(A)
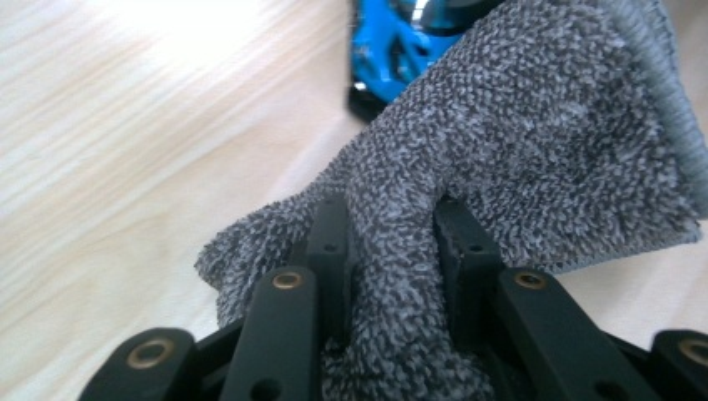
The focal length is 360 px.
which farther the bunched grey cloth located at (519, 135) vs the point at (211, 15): the point at (211, 15)
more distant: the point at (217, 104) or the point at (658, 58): the point at (217, 104)
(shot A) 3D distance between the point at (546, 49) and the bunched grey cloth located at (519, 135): 21 mm
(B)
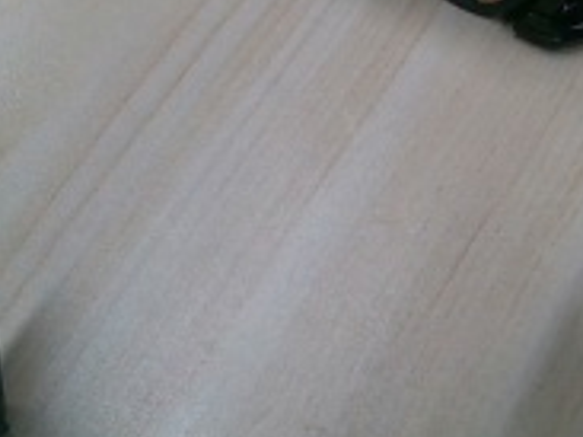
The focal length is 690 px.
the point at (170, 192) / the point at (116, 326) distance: 24 mm
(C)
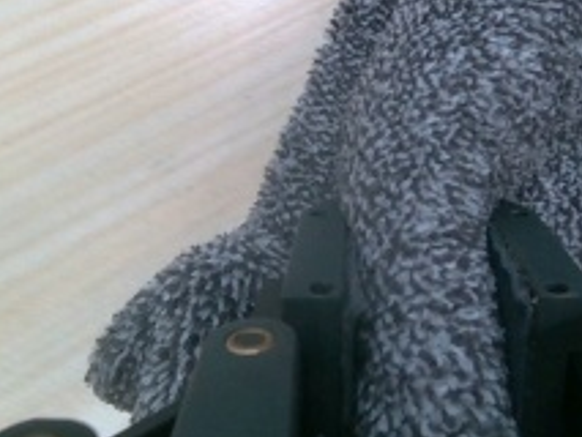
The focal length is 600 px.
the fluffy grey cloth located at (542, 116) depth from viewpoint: 91 mm
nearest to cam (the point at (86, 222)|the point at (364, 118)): the point at (364, 118)
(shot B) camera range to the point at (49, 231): 109 mm
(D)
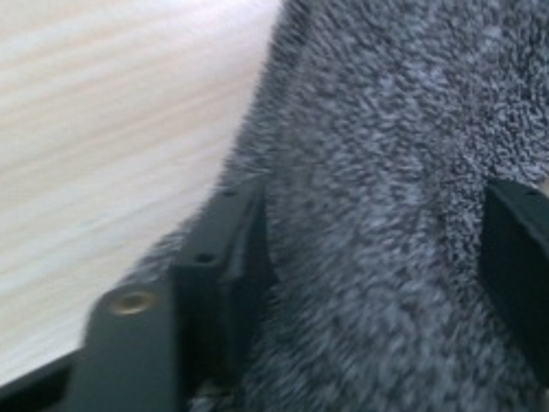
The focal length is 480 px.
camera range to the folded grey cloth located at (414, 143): 101 mm
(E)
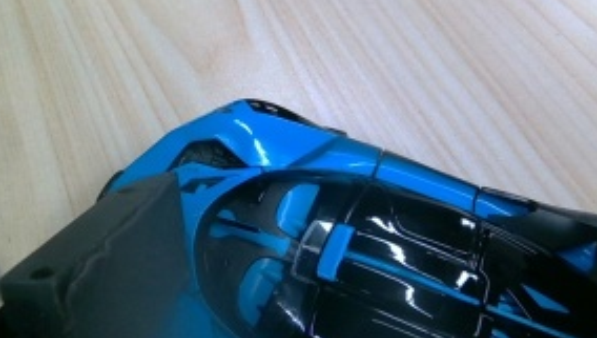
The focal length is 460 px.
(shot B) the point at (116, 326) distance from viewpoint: 102 mm
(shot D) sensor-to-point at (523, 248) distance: 76 mm
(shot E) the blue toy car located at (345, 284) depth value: 79 mm
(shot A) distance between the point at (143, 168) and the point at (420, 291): 114 mm
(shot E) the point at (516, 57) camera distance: 149 mm
